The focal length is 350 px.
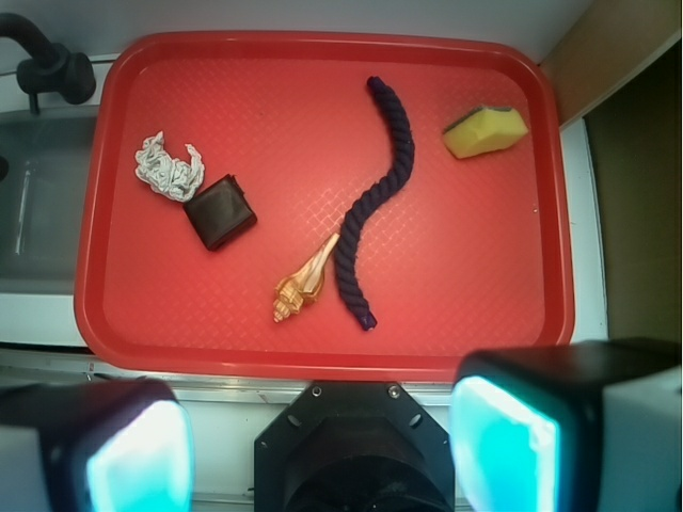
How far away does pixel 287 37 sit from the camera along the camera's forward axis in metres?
0.314

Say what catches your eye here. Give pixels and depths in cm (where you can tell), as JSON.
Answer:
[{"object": "green sponge", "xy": [486, 130], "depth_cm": 28.6}, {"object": "blue rope", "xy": [376, 192]}]

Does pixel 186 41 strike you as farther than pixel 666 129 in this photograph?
Yes

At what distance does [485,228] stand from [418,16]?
0.642 feet

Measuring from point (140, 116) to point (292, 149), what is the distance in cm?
14.5

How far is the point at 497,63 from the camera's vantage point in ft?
1.051

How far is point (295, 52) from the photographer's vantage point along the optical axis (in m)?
0.320

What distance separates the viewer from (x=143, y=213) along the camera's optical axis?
302 mm

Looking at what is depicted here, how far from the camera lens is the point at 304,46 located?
0.316 m

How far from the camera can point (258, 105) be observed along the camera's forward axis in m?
0.317

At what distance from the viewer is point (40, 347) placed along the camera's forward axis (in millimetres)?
291

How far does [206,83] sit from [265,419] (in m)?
0.302

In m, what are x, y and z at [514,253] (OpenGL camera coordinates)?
(0.167, 0.007, -0.303)

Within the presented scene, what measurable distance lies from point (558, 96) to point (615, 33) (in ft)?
0.247

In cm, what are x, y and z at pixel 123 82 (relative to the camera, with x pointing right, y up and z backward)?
(-18.7, 16.6, -31.2)

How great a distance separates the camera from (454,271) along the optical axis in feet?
0.985
